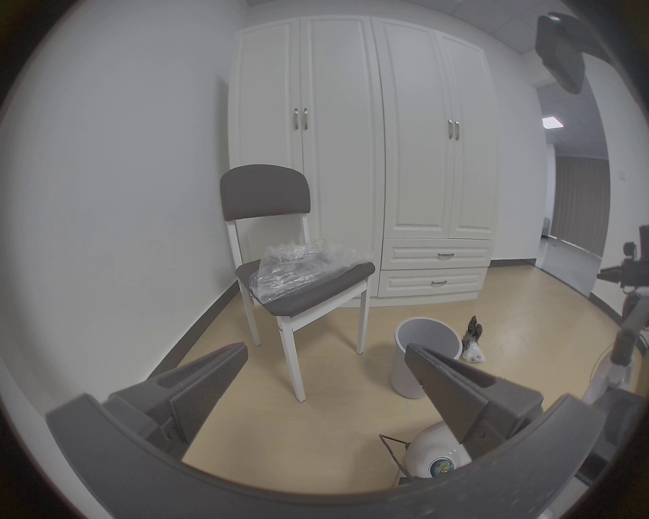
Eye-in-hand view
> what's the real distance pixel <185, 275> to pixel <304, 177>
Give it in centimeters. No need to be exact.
77
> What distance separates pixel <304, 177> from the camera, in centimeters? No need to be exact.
74
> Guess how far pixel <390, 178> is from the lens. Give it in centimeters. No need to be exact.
78
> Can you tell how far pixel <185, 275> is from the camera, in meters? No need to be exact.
0.76
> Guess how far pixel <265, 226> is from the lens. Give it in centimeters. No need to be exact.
90
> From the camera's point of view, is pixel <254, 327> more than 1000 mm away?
no
